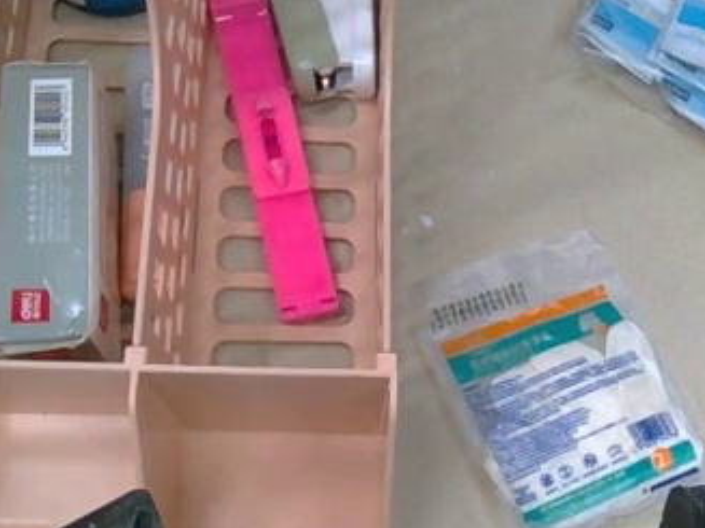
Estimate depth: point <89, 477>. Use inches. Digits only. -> 13.8
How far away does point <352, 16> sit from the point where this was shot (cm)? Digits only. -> 41.9
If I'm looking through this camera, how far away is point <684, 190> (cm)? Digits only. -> 42.6
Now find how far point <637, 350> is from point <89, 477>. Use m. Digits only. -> 0.226
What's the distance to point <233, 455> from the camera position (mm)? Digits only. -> 375
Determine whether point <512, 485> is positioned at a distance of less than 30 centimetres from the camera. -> no
